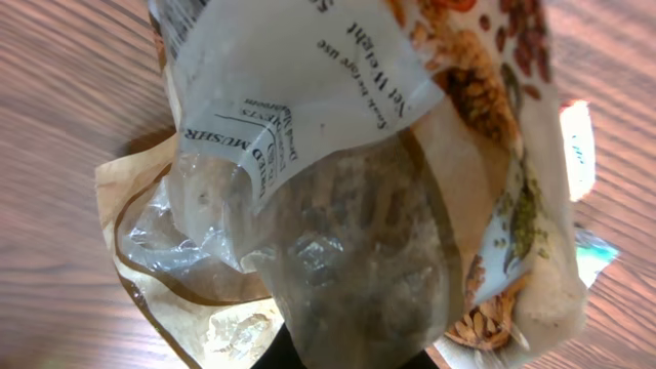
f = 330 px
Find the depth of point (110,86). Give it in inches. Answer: 6.0
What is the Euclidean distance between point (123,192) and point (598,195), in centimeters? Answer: 25.6
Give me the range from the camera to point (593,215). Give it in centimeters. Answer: 20.4
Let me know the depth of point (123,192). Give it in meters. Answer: 0.144
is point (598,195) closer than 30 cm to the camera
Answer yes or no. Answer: yes
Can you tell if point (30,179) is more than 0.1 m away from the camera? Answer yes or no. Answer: yes
